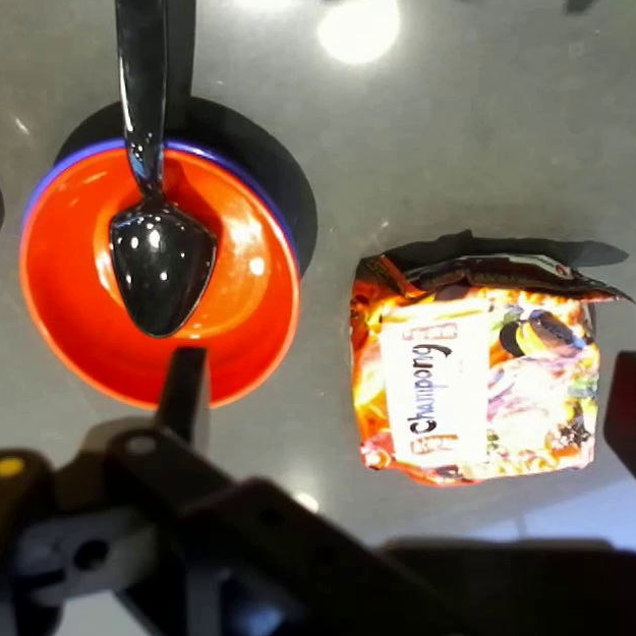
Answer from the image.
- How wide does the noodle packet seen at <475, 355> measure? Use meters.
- roughly 0.127m
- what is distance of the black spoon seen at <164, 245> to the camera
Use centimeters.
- roughly 36.7cm
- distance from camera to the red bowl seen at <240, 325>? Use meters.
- roughly 0.404m
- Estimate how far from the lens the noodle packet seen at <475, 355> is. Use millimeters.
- roughly 384mm
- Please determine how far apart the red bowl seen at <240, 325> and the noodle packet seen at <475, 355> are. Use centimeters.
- roughly 12.4cm
